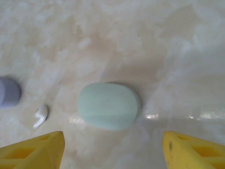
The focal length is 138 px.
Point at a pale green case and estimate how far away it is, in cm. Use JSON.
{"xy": [108, 105], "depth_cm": 12.0}
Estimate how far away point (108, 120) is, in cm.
12.2
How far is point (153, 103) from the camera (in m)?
0.132
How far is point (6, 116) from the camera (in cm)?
20.6
